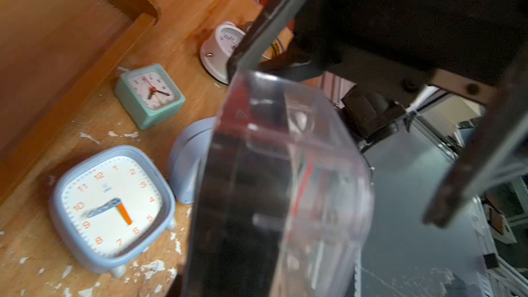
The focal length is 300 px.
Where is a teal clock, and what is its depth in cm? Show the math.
Location: (150, 97)
Edge pixels: (126, 109), (171, 78)
Apparent size = √((171 - 126)² + (109 - 78)²) = 55 px
Actual size ≈ 6.6 cm
Distance = focal length × actual size / apparent size = 300 × 6.6 / 55 = 36.0 cm
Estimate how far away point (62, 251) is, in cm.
25.4
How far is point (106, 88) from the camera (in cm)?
35.6
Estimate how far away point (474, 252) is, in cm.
63.8
